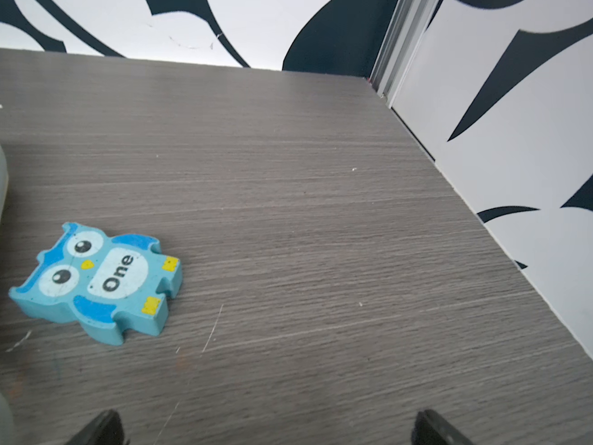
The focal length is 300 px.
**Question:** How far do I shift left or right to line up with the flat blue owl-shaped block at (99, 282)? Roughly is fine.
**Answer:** 8 centimetres left

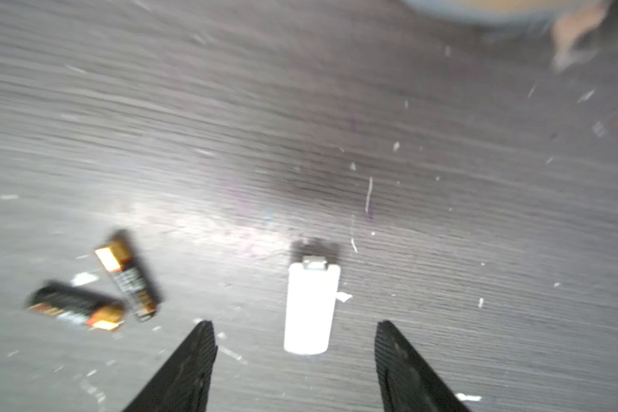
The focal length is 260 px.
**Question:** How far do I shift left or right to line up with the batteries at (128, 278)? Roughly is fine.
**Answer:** 8 centimetres left

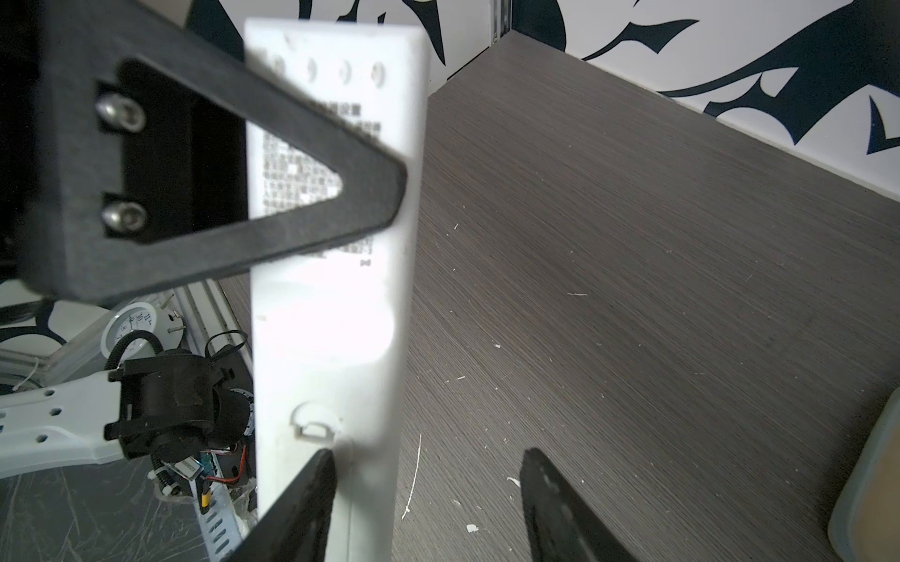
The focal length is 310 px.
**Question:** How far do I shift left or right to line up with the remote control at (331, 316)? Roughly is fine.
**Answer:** 3 centimetres left

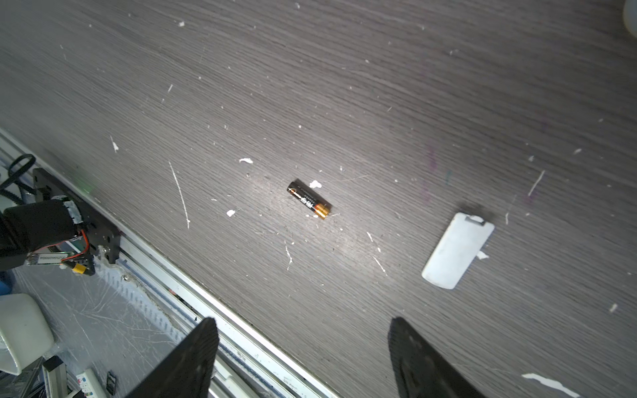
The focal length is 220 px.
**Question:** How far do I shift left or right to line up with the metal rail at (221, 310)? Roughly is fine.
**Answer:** 11 centimetres left

